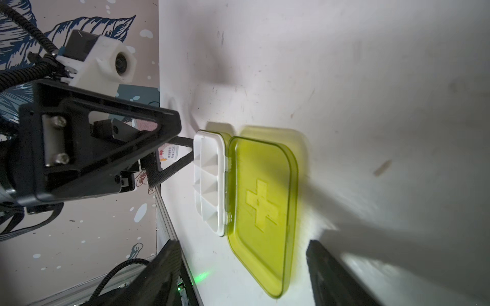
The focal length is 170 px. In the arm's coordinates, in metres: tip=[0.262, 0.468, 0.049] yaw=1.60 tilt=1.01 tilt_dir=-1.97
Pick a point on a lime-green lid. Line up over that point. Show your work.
Lime-green lid: pixel (262, 206)
Where the gripper would land: (284, 231)
Error right in the image ≈ -0.022 m
Error up in the image ≈ 0.008 m
Image right, in the arm's axes = (cos(yaw), sin(yaw)) = (cos(1.60), sin(1.60)) = (-0.029, 1.000)
Image up, in the arm's axes = (-sin(yaw), cos(yaw)) = (-1.000, -0.029)
Move = error right · image right + error up · image up = -0.022 · (-0.029, 1.000) + 0.008 · (-1.000, -0.029) = (-0.007, -0.022) m
Target = tip + move = (0.262, 0.468) + (-0.007, -0.022) = (0.255, 0.446) m
Distance to move = √((-0.007)² + (-0.022)²) = 0.023 m
Lined up before moving (within 0.02 m)? 0.023 ≥ 0.02, so no
